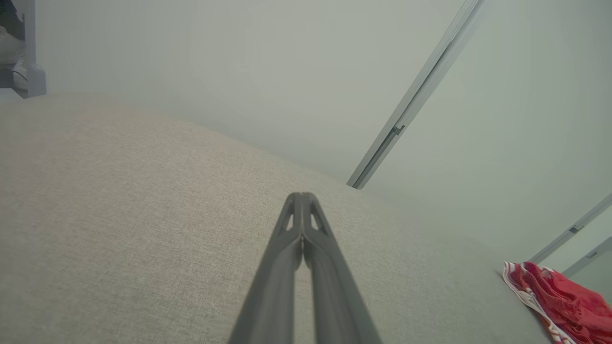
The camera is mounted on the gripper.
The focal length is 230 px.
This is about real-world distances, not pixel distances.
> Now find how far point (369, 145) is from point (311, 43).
My estimate is 344 mm.
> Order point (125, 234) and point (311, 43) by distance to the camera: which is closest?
That's point (125, 234).
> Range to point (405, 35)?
Close to 605 mm.
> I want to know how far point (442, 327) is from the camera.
I'd say 263 mm.
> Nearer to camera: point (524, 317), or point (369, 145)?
Point (524, 317) is closer.
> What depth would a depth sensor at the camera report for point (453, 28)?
About 608 mm.
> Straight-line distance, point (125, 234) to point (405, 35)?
I'd say 719 mm.
